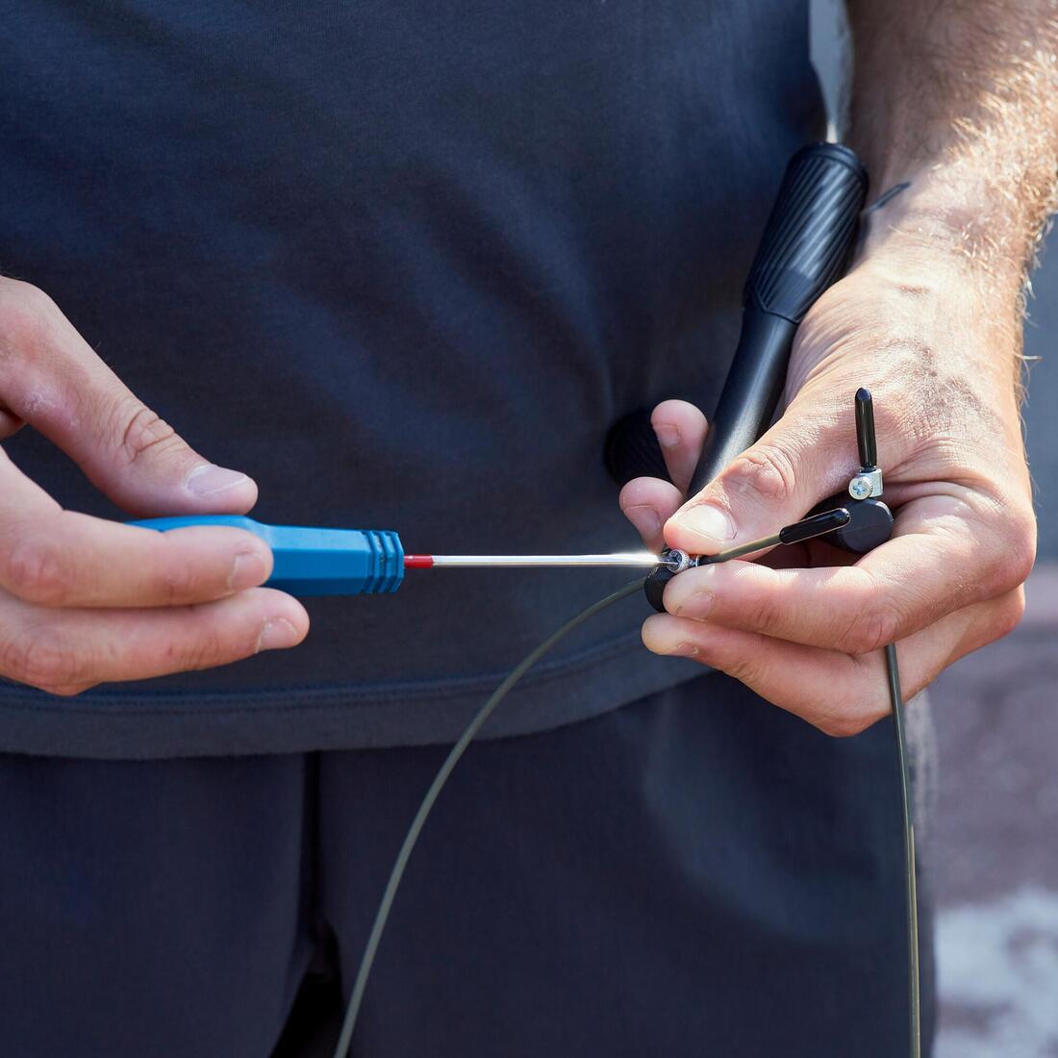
### size check: the textured grip on handle at pixel column 808, row 232 or the black jump rope handle at pixel column 780, row 302, which wins?
A. the black jump rope handle
B. the textured grip on handle
A

### Need to know how long the white metal shaft at pixel column 552, row 560 is before moving on.
A. 3 centimeters
B. 6 centimeters
B

### The textured grip on handle at pixel column 808, row 232 width?
A. 4 centimeters
B. 10 centimeters
C. 6 centimeters
D. 3 centimeters
D

